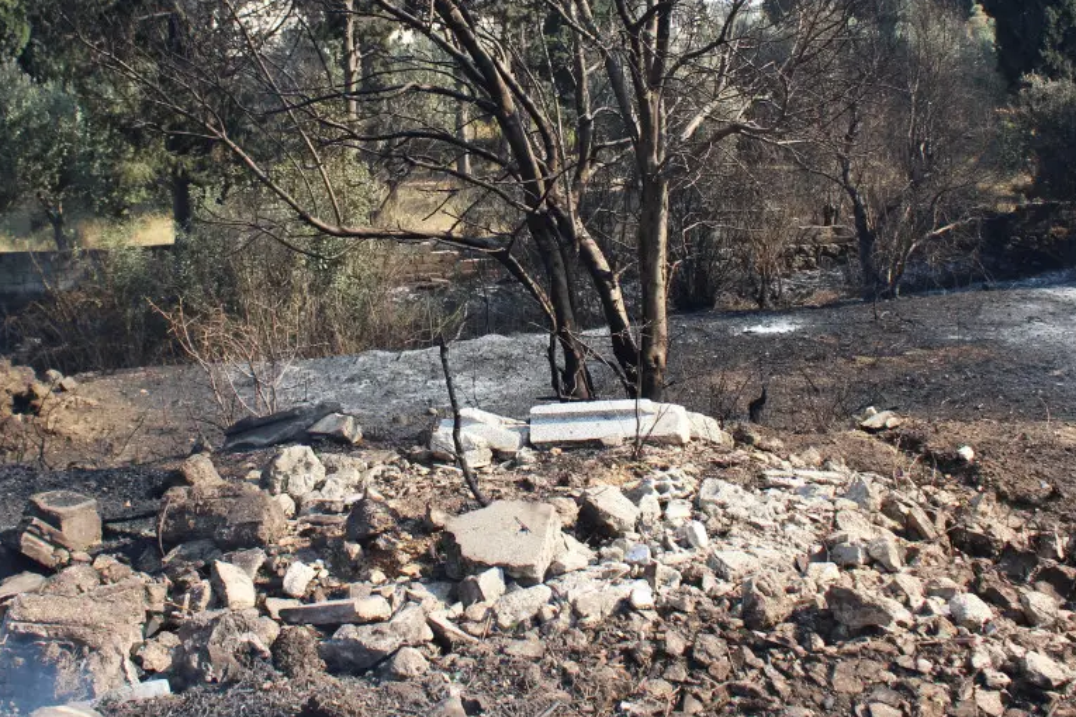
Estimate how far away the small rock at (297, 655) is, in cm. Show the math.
Edge pixels: (272, 661), (323, 661)
True size: about 18.0 cm
Size in the image = 323 - 272 = 51 px
Focal length: about 1170 px
Depth = focal length * true size / size in the image = 1170 * 18.0 / 51 = 412.9 cm
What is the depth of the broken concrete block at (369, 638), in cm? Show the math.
Edge pixels: (321, 658), (427, 623)
True size: about 38.8 cm
Size in the image = sqrt((427 - 321)^2 + (658 - 623)^2) = 112 px
Depth = focal length * true size / size in the image = 1170 * 38.8 / 112 = 405.3 cm
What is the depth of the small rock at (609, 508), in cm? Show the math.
Edge pixels: (579, 512), (640, 512)
True size: about 25.4 cm
Size in the image = 640 - 579 = 61 px
Depth = focal length * true size / size in the image = 1170 * 25.4 / 61 = 487.2 cm
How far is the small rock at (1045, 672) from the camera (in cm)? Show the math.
Edge pixels: (1020, 657), (1068, 684)
True size: about 18.2 cm
Size in the image = sqrt((1068 - 1020)^2 + (684 - 657)^2) = 55 px
Depth = focal length * true size / size in the image = 1170 * 18.2 / 55 = 387.2 cm
